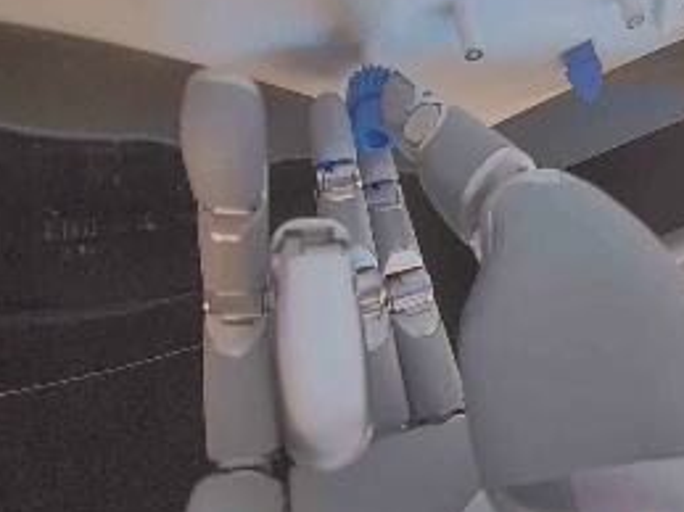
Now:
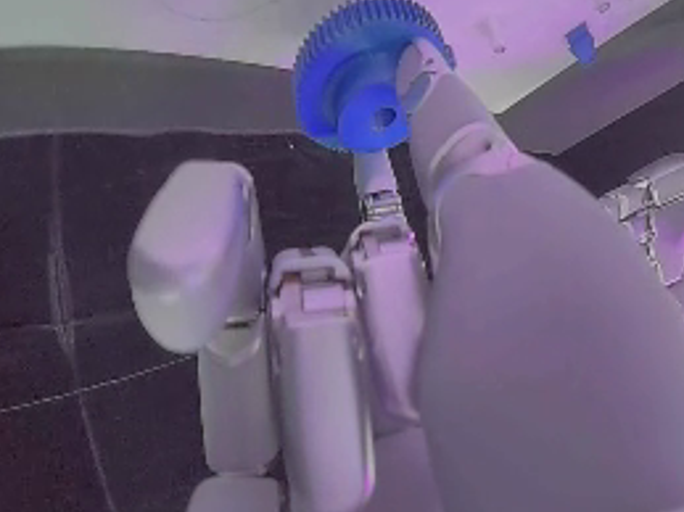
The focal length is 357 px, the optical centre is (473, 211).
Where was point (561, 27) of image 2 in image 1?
[562, 39]
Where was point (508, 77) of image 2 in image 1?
[480, 98]
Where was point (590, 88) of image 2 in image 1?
[569, 123]
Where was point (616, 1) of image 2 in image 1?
[648, 17]
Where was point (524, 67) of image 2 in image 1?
[499, 86]
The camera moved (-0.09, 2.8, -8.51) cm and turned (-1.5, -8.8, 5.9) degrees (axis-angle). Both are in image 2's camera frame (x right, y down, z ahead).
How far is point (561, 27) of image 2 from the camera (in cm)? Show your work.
Same point in image 1: (562, 39)
Lens distortion: too large to triangulate
Depth ≈ 25.5 cm
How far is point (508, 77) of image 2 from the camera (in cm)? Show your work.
Same point in image 1: (480, 98)
Lens distortion: too large to triangulate
Depth ≈ 30.4 cm
